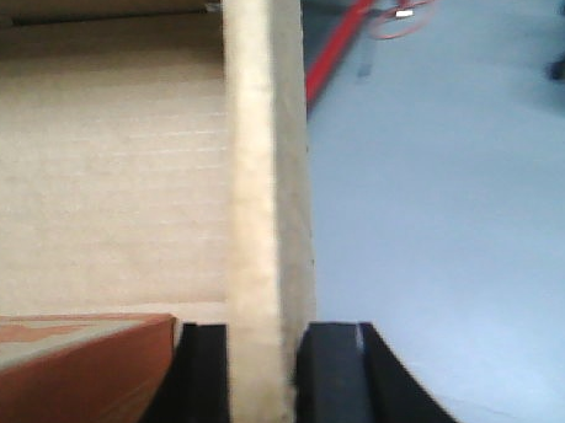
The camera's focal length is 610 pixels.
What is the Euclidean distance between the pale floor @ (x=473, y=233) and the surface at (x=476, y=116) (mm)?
300 millimeters

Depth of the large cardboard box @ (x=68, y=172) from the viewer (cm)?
26.6 centimeters

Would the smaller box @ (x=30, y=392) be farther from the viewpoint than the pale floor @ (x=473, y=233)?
no

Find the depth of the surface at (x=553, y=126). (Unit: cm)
125.8 centimeters

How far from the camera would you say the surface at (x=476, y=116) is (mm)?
1356 millimeters

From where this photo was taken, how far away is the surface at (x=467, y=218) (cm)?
122.4 centimeters

